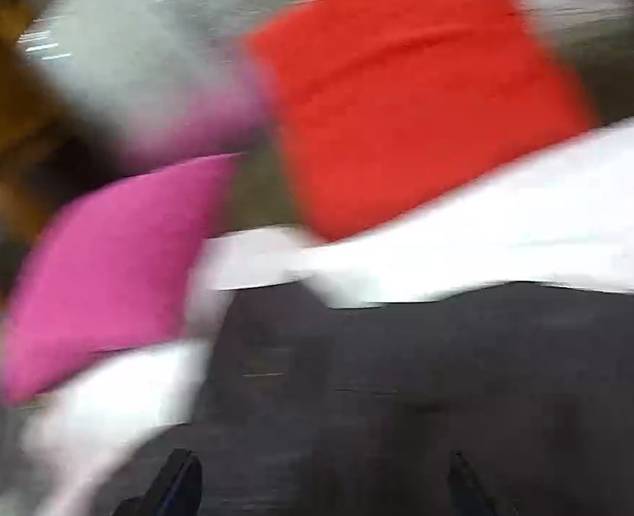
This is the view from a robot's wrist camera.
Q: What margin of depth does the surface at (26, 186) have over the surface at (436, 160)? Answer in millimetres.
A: 207 mm
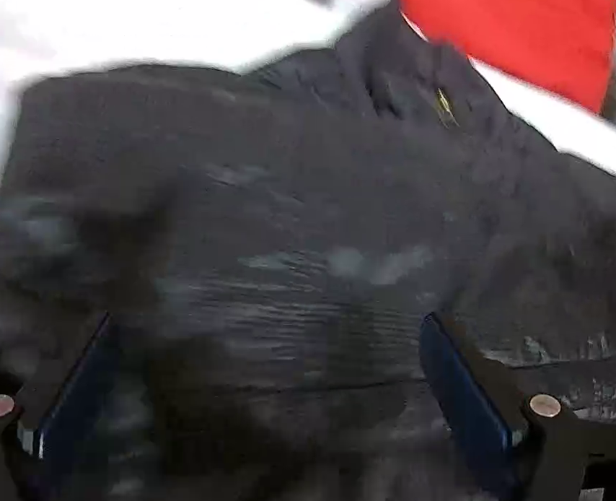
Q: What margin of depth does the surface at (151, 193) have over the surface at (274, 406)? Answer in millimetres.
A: 24 mm
